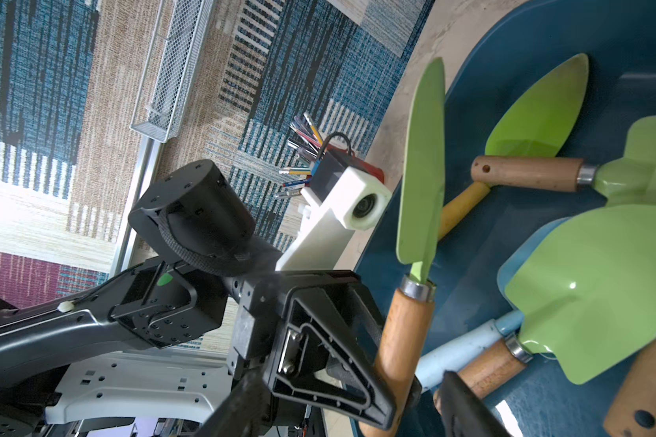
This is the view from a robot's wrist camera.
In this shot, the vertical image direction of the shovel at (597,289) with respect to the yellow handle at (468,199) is down.
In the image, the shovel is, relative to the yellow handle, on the right.
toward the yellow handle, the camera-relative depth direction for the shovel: farther
